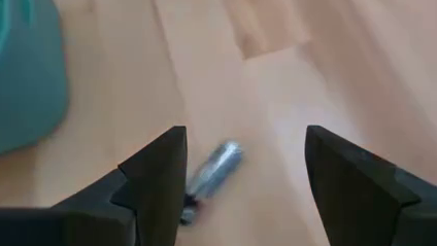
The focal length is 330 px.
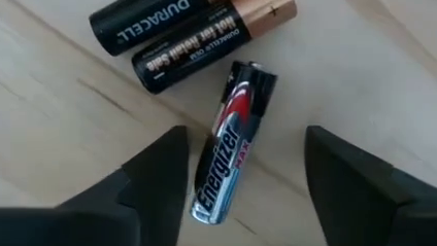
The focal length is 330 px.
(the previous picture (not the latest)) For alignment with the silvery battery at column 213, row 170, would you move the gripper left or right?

left

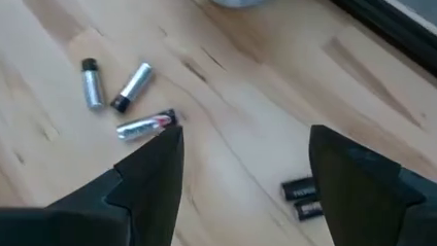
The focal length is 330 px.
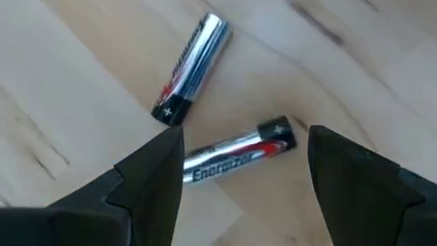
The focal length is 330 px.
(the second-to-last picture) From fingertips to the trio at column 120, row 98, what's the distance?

19.5cm

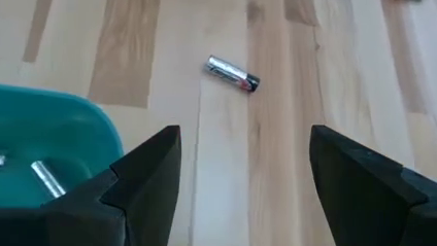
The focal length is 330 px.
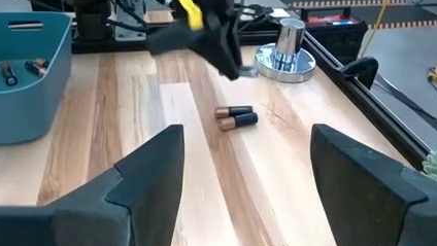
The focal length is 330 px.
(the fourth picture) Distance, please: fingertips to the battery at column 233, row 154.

2.9cm

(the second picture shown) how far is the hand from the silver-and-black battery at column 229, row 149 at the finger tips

1.5cm

